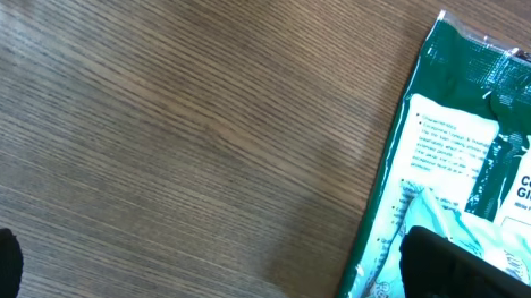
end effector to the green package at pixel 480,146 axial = 4.1 in
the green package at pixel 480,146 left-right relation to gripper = right
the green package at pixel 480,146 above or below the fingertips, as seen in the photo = above
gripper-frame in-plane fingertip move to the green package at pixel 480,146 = 5.9 in to the right and 1.2 in down
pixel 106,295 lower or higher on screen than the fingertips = lower
